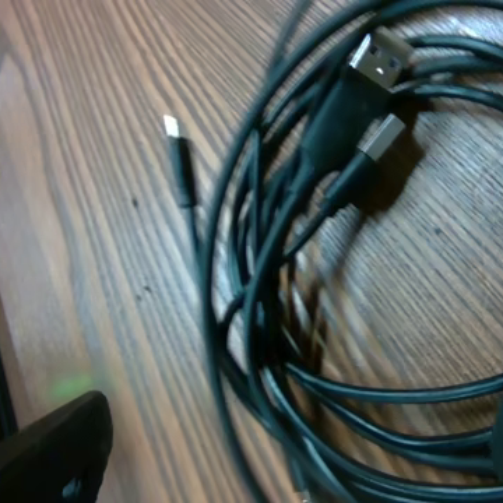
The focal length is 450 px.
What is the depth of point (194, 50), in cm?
19.0
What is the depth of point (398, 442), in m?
0.117
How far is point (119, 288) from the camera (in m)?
0.211
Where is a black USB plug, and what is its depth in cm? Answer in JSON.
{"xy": [356, 104], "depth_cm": 12.2}
